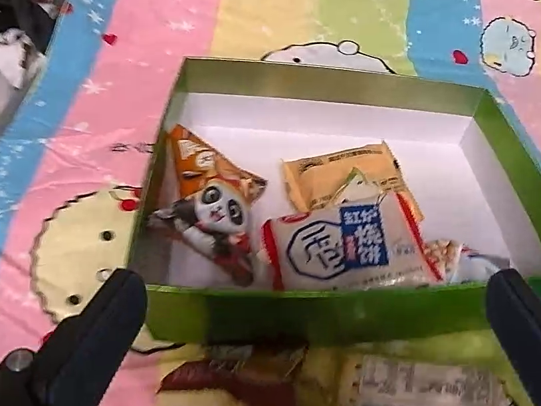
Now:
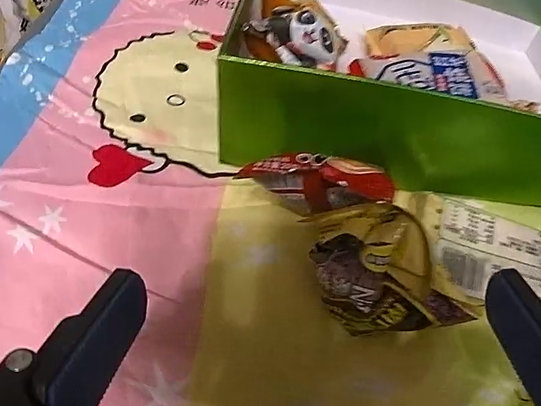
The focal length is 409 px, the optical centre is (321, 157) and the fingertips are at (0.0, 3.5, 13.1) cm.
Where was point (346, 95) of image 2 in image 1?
[251, 306]
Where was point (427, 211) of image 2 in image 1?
[346, 369]
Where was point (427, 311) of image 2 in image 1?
out of view
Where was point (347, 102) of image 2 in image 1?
[252, 307]
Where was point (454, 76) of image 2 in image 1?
[365, 236]
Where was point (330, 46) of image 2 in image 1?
[239, 217]
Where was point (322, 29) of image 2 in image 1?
[229, 202]
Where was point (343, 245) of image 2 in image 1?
out of view
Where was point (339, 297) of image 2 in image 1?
out of view
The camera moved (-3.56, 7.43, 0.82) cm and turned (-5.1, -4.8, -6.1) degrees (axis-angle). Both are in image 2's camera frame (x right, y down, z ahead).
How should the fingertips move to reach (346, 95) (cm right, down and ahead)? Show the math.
Same point in image 1: (251, 306)
Lens distortion: small
With the camera's turn undone = (251, 306) rotated by (5.1, 4.8, 6.1) degrees = (274, 258)
Shift in y = 258 - 95 = 163 px
Pixels from centre = 258 - 157 = 101 px
Depth = (focal length · move down - pixels from centre · move ahead) / shift = (409 · 7.43 - 101 · 0.82) / 163 = (3038.87 - 82.82) / 163 = 2956.05 / 163 = 18.1 cm
Right of the camera = (x - centre x) · depth / focal length = (346 - 321) · 18.1 / 409 = 1.1 cm
Down from the camera = (y - centre y) · depth / focal length = (95 - 157) · 18.1 / 409 = -2.7 cm
Offset = (right, down, depth) - fingertips = (1.1, -2.7, 18.1) - (0.0, 3.5, 13.1) = (1.1, -6.2, 5.0) cm
Between the fingers? no
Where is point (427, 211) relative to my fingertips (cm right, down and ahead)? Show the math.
Same point in image 1: (346, 369)
Lens distortion: too large to triangulate
Depth ≈ 21.0 cm
Right of the camera ≈ 5.6 cm
Down from the camera ≈ 2.9 cm
Offset = (right, down, depth) - fingertips = (5.6, 2.9, 21.0) - (0.0, 3.5, 13.1) = (5.6, -0.6, 7.9) cm
Between the fingers? no
